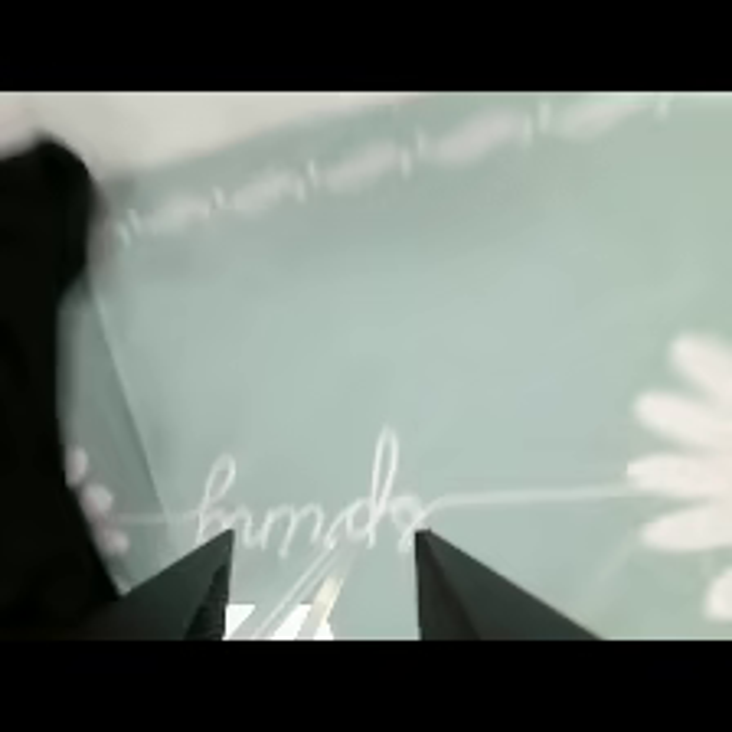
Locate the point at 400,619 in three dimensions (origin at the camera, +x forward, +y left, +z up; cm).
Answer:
(28.9, -3.2, -8.2)

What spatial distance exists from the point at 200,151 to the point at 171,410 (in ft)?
0.32

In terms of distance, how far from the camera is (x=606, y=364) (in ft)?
0.74

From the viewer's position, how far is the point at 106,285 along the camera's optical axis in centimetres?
29.1

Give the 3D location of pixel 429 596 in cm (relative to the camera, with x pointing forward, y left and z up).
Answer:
(17.9, -2.7, -4.5)

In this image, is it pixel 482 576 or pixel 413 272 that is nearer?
pixel 482 576

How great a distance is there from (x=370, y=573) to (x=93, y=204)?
175 millimetres

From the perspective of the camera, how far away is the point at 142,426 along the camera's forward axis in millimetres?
304

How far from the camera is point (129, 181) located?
27.3 centimetres

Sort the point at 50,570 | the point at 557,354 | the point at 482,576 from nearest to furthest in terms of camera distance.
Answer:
1. the point at 482,576
2. the point at 557,354
3. the point at 50,570

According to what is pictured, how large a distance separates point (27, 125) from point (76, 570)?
191 mm

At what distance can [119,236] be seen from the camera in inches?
11.11

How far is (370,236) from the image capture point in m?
0.24

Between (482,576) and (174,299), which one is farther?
(174,299)

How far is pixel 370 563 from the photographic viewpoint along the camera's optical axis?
11.24 inches

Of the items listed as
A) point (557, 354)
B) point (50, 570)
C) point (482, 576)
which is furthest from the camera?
point (50, 570)

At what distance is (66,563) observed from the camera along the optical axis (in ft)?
1.12

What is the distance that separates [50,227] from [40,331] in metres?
0.04

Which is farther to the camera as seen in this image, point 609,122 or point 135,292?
point 135,292

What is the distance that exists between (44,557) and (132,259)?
147mm

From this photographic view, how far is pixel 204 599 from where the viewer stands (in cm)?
15.9

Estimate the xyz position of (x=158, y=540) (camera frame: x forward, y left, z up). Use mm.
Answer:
(323, 69, -58)

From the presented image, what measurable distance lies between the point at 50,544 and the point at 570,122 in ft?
0.89
